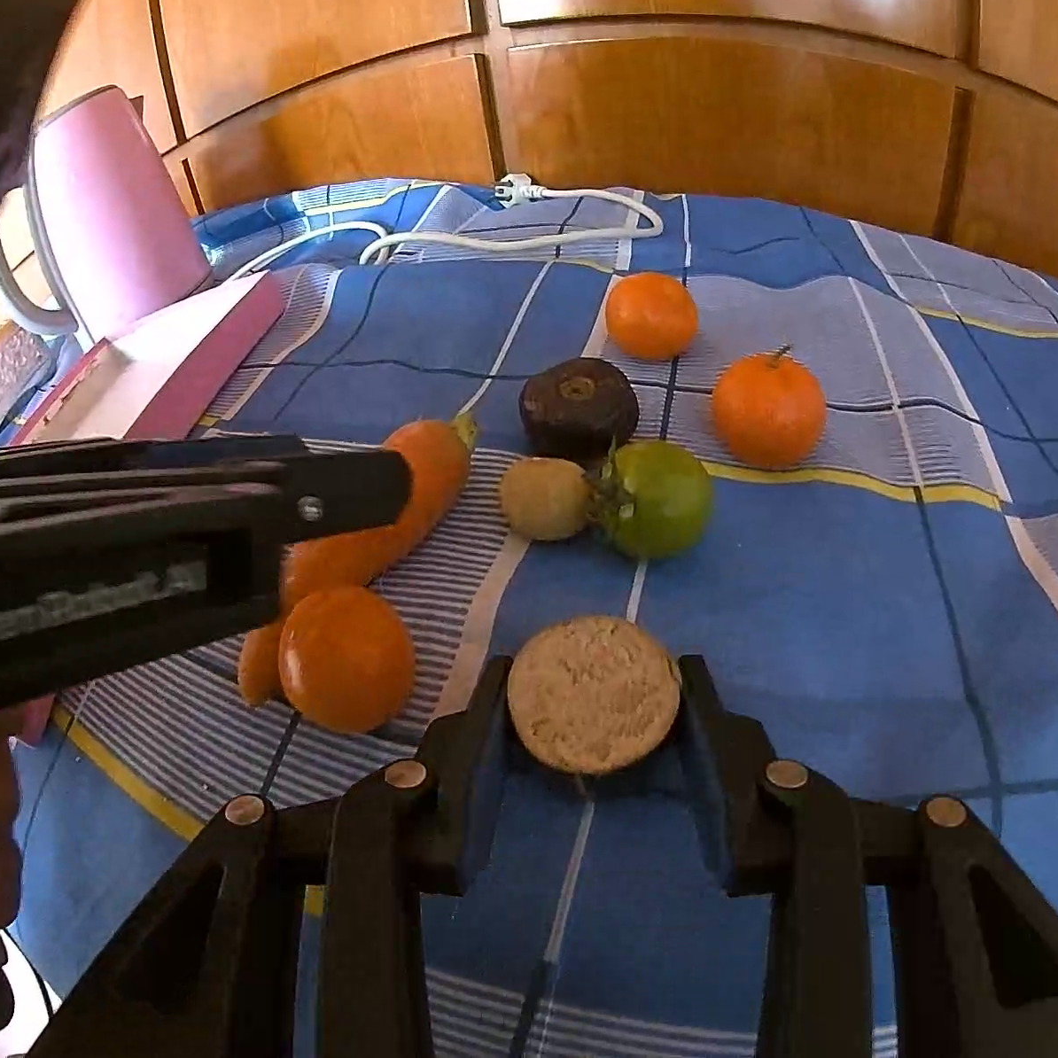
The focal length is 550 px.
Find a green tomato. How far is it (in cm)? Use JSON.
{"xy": [652, 487], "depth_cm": 13.4}
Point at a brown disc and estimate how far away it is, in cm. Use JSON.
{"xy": [594, 688], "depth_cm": 9.8}
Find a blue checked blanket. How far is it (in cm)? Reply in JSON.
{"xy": [1027, 587], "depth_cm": 12.7}
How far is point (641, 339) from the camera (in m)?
0.208
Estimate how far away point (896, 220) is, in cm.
35.1
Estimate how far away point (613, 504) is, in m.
0.137
